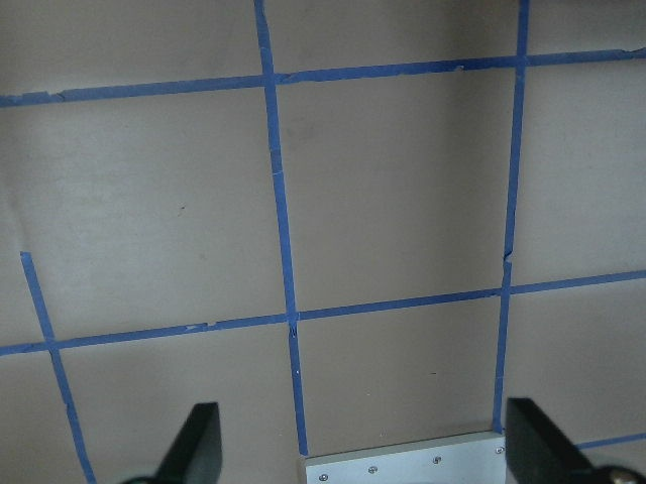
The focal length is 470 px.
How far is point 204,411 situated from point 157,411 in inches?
16.83

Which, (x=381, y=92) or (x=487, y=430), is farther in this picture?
(x=487, y=430)

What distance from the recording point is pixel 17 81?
0.393 meters

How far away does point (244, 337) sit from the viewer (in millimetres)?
497

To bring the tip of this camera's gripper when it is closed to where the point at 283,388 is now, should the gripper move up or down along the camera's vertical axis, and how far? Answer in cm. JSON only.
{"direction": "down", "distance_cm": 10.8}

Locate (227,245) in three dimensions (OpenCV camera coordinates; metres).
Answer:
(-0.100, 0.007, 0.462)

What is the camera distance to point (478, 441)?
1.887ft

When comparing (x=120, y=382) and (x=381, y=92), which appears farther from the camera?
(x=120, y=382)

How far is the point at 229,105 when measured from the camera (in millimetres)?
420

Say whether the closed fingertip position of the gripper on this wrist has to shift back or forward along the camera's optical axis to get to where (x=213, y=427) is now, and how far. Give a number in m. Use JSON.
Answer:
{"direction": "back", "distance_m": 0.023}

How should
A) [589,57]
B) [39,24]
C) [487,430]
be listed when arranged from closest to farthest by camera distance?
[39,24]
[589,57]
[487,430]

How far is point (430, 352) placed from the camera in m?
0.532

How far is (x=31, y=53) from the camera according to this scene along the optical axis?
15.29 inches

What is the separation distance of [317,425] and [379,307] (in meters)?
0.164

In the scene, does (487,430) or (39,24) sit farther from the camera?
(487,430)

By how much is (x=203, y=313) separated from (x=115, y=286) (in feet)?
0.292

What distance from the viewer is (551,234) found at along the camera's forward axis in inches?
19.74

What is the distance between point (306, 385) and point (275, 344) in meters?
0.065

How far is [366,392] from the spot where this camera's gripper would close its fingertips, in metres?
0.399

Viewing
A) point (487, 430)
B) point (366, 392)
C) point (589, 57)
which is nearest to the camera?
point (589, 57)

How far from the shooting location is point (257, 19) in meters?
0.400

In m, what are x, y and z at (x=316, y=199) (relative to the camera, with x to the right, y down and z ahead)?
(-0.012, -0.039, 0.457)

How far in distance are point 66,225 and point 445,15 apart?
39.8 centimetres

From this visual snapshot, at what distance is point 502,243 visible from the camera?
498mm

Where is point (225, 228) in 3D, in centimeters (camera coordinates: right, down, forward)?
(-10.1, -1.0, 45.6)

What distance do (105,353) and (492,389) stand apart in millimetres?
439

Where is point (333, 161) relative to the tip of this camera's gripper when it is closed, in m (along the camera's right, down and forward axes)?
(-0.006, -0.134, 0.288)
